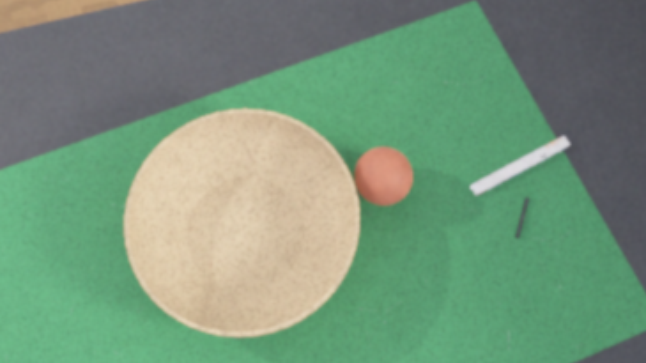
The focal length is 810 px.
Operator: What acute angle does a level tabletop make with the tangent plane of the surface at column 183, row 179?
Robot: 33°
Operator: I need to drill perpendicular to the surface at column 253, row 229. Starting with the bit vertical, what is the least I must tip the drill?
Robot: 0°
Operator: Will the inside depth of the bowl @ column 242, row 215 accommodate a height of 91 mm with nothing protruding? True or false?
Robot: false
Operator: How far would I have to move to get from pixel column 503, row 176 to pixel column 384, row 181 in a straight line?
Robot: 135 mm
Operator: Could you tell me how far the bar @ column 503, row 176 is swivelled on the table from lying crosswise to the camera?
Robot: 29°
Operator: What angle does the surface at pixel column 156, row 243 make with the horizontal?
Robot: 37°
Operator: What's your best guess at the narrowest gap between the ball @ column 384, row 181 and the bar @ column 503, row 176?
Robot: 65 mm
